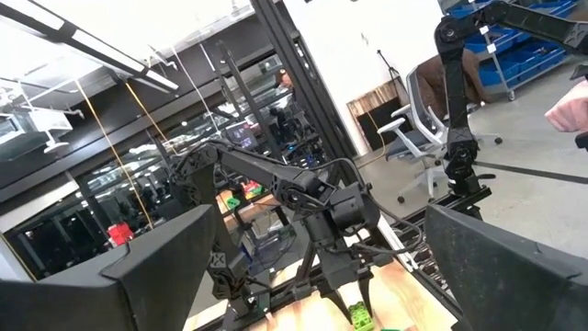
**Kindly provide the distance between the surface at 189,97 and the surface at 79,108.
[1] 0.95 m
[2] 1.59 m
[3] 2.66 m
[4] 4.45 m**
2

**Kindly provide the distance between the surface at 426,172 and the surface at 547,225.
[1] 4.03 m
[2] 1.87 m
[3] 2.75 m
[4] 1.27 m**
4

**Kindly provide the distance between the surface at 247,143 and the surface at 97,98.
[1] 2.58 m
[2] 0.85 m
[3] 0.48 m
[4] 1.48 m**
1

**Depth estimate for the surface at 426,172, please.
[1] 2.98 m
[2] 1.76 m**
1

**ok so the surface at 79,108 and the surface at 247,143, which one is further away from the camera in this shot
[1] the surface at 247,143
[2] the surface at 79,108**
2

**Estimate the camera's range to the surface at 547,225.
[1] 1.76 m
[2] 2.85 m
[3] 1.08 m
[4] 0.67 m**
1

